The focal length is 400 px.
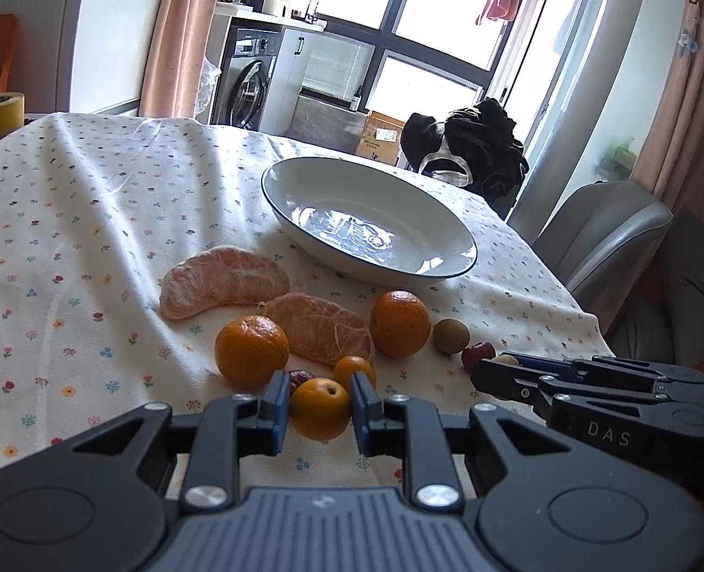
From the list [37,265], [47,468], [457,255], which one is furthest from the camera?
[457,255]

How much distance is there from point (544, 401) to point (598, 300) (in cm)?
116.5

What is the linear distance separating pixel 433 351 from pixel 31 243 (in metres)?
0.311

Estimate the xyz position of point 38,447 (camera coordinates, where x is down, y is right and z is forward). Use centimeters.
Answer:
(7.7, -14.4, 12.9)

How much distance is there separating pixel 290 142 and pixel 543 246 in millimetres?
1069

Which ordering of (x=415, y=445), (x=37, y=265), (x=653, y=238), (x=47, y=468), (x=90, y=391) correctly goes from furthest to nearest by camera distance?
(x=653, y=238), (x=37, y=265), (x=90, y=391), (x=415, y=445), (x=47, y=468)

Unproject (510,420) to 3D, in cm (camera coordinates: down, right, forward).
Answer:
(3.2, 3.8, 8.6)

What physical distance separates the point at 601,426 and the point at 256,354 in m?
0.165

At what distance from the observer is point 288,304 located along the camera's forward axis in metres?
0.243

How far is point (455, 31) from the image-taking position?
7.525 ft

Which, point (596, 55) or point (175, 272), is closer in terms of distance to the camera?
point (175, 272)

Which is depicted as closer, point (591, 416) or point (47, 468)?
point (47, 468)

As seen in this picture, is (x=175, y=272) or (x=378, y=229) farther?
(x=378, y=229)

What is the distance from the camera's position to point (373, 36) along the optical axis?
2.428 meters

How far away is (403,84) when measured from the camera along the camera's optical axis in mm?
2651

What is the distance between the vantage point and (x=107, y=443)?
71 mm

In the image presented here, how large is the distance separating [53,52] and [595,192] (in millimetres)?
1639

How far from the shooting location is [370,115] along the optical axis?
2.411 m

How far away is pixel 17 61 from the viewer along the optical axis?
616 millimetres

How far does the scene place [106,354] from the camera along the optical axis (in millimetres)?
186

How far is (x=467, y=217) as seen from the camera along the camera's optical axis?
0.524 m

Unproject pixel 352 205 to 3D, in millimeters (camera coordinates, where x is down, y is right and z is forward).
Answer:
(-84, 1, 410)

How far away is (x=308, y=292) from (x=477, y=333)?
0.146m
